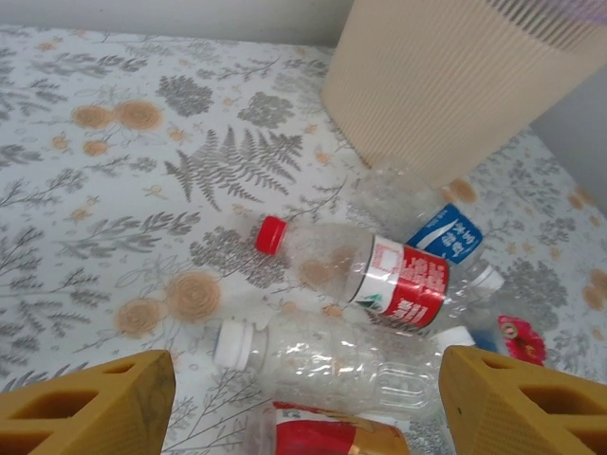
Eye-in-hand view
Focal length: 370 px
from the camera's view, the white-capped bottle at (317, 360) is, relative to the blue label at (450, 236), on the left.
In image terms, the vertical direction the white-capped bottle must move to reach the blue label is up.
